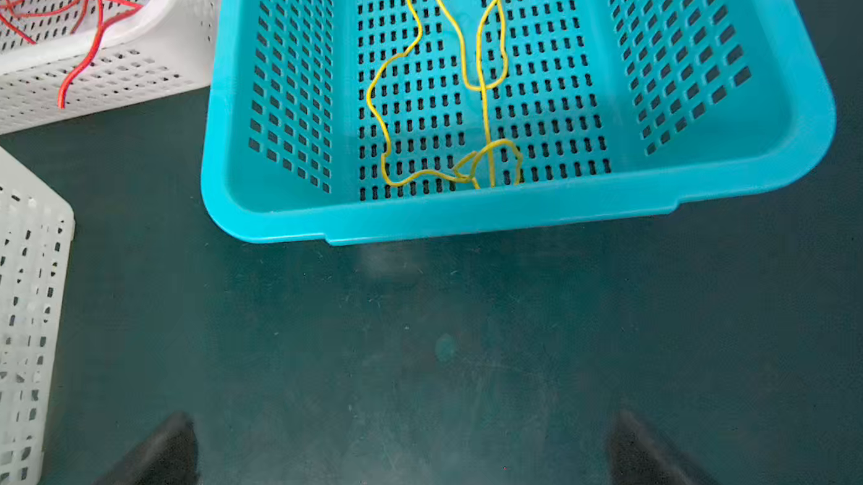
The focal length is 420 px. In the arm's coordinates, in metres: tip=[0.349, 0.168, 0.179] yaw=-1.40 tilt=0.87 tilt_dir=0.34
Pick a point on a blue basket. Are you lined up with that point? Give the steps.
Blue basket: pixel (790, 139)
Going straight down, the gripper lands at: (453, 398)
Offset right in the image ≈ 0.138 m
Offset up in the image ≈ 0.086 m
Image right, in the arm's axes = (cos(yaw), sin(yaw)) = (cos(-1.40), sin(-1.40)) = (0.170, -0.985)
Image up, in the arm's axes = (-sin(yaw), cos(yaw)) = (0.985, 0.170)
Move = offset right * image right + offset up * image up = 0.138 * (0.170, -0.985) + 0.086 * (0.985, 0.170) = (0.108, -0.121) m
Goal = tip + move = (0.349, 0.168) + (0.108, -0.121) = (0.457, 0.047) m
Distance to move = sqrt(0.108^2 + (-0.121)^2) = 0.162 m
Lined up (within 0.02 m)? 0.162 >= 0.02, so no
